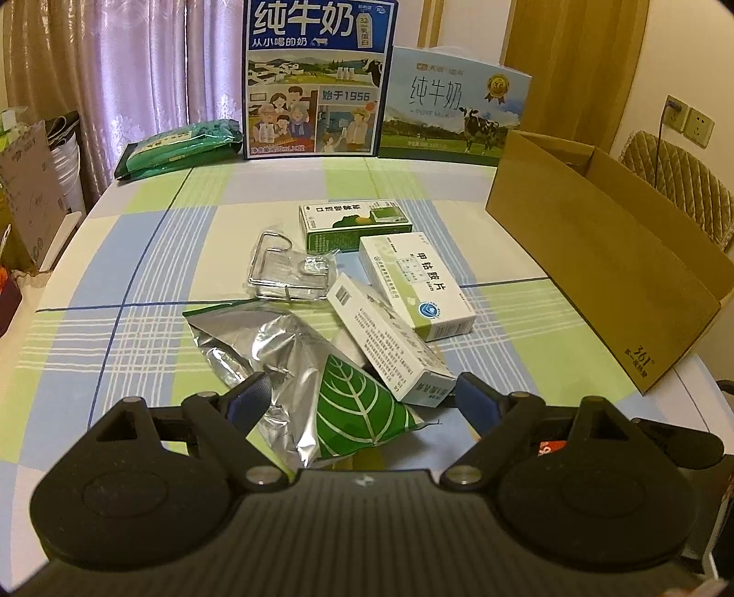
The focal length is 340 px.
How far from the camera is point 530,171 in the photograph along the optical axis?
366mm

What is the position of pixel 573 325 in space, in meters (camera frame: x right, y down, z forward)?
(0.225, 0.034, 0.322)

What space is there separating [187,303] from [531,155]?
411mm

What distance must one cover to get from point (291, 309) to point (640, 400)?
0.36m

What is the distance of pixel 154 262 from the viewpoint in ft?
1.04

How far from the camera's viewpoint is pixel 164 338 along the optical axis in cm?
25.7

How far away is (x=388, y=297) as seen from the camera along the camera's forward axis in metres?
0.29

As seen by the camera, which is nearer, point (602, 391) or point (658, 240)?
point (658, 240)

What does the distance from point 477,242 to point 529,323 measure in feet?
0.43

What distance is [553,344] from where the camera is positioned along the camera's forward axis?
30.0 centimetres

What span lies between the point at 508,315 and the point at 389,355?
0.17 m

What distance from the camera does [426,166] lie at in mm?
557

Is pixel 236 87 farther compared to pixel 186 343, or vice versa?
pixel 236 87

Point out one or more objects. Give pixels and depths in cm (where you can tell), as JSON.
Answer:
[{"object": "white-and-green medicine box", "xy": [415, 286], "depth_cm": 30.1}, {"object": "green pack", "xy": [179, 147], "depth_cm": 44.8}, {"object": "green box", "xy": [353, 225], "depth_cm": 34.7}, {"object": "open cardboard box", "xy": [596, 256], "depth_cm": 29.9}, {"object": "long white carton", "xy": [390, 345], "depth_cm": 21.4}, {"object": "chair", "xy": [675, 183]}]

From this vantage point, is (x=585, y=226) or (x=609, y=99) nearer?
(x=585, y=226)

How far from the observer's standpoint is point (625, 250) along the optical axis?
0.26 meters

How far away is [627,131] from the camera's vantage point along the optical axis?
2.376 feet

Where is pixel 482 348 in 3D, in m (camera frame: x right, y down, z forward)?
(0.103, 0.048, 0.289)
